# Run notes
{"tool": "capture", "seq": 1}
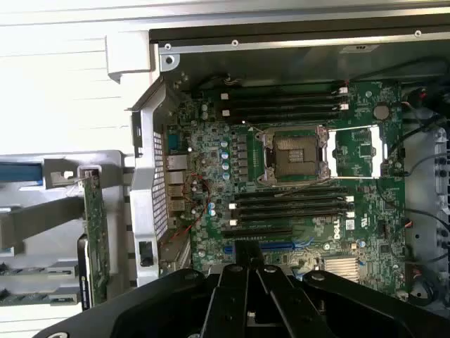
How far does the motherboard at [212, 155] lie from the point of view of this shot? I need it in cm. 35.7
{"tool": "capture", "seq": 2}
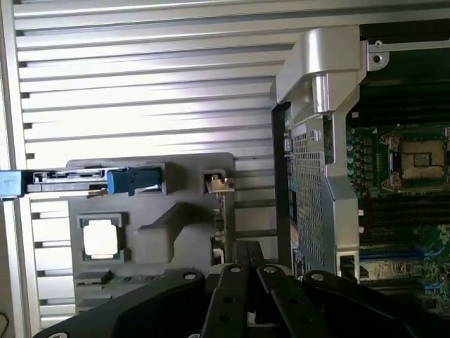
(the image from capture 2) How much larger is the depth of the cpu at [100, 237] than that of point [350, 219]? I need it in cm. 15.5
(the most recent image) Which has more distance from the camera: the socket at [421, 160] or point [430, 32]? socket at [421, 160]
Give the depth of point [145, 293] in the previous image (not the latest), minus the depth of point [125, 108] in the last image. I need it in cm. -26.7
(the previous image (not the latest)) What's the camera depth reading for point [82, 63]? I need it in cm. 36.8
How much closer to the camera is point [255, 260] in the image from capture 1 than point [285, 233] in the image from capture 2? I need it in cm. 21.8
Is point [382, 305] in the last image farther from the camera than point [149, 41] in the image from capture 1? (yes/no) no
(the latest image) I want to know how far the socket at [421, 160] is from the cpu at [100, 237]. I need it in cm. 40.6
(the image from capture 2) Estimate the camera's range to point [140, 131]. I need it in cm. 36.0
